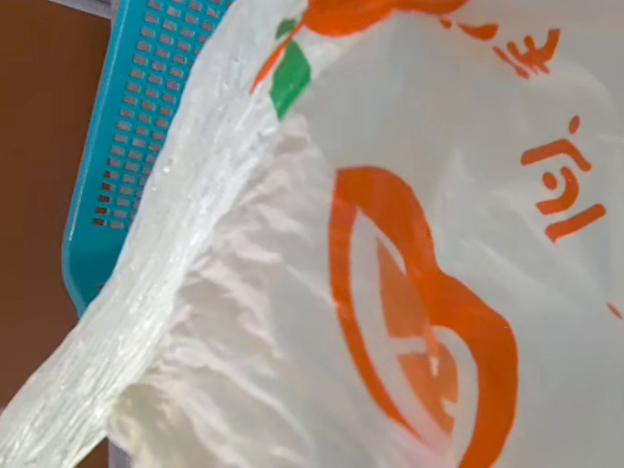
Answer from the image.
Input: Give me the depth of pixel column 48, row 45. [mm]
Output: 828 mm.
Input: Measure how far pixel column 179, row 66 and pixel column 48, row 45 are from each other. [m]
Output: 0.350 m.
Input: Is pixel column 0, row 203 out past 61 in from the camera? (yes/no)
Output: No.
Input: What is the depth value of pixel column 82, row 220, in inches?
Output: 22.6 in.
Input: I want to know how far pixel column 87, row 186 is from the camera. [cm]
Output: 56.4 cm.
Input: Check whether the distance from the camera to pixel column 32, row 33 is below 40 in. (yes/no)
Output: Yes.
